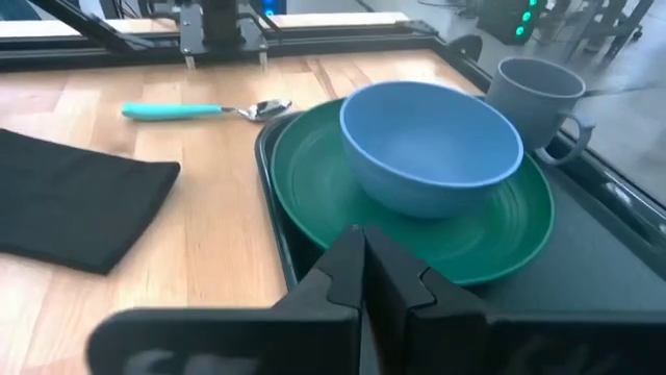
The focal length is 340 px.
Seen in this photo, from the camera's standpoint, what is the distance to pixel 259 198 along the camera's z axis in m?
0.320

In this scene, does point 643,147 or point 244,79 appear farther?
point 643,147

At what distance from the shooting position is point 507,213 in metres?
0.307

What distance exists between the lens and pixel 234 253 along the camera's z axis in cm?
27.4

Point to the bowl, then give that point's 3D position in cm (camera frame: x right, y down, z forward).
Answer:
(432, 146), at (10.1, -4.1, 34.1)

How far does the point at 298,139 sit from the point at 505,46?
11.367ft

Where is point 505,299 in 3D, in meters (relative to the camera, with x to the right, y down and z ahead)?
(0.134, 0.087, 0.261)

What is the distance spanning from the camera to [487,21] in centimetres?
328.0

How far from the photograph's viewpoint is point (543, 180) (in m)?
0.303

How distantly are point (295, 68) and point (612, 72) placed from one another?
3670 millimetres

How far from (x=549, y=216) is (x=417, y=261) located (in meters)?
0.251

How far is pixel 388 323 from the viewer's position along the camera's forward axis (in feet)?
0.247

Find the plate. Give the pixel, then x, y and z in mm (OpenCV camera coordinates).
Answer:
(311, 178), at (-20, -8, 326)

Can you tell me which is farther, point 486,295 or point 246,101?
point 246,101

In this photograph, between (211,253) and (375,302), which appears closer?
(375,302)

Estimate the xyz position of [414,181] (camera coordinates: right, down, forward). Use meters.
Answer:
(0.056, -0.004, 0.232)

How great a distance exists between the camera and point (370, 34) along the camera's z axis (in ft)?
1.997

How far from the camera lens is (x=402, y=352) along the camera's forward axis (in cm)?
6.6

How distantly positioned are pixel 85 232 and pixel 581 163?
0.488 m
